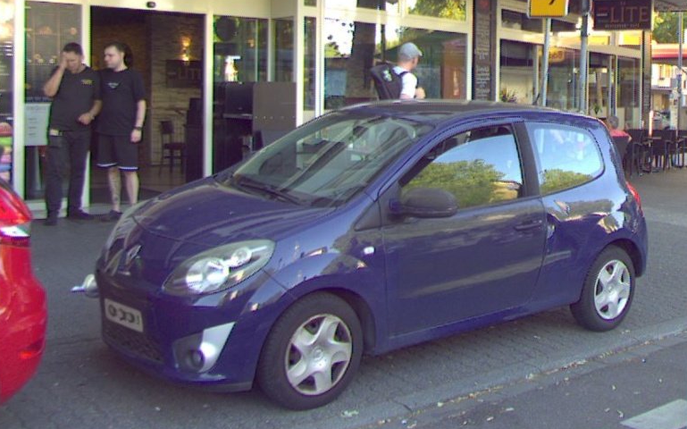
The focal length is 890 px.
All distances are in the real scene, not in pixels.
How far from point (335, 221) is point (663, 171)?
45.7 ft

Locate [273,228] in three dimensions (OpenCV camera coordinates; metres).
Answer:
(-0.32, 0.06, 4.44)

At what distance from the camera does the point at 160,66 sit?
658 inches

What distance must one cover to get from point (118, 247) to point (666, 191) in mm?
10367

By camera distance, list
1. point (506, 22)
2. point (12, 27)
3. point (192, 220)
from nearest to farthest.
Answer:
point (192, 220) < point (12, 27) < point (506, 22)

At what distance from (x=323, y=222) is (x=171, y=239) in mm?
755

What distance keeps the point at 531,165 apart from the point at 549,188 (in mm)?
190

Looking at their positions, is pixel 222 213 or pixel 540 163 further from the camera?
pixel 540 163

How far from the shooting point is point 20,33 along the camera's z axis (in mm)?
9894

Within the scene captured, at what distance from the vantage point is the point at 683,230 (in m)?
9.61

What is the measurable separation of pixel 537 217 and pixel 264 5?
7.05m

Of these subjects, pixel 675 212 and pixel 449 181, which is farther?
pixel 675 212

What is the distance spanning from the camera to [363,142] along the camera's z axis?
5.14 metres

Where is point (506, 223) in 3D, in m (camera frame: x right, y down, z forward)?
(0.96, 0.06, 5.18)

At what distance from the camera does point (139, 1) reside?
1058 centimetres

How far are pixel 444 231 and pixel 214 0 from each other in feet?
23.2

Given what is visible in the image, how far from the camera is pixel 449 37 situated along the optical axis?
13574 millimetres

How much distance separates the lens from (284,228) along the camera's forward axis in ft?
14.6

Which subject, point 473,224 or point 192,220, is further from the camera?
point 473,224

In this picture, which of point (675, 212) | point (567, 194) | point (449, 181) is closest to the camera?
point (567, 194)

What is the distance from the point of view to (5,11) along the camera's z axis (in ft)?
30.1

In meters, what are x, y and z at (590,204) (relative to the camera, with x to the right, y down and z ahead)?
(1.60, -0.06, 5.63)

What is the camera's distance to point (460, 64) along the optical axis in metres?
13.5
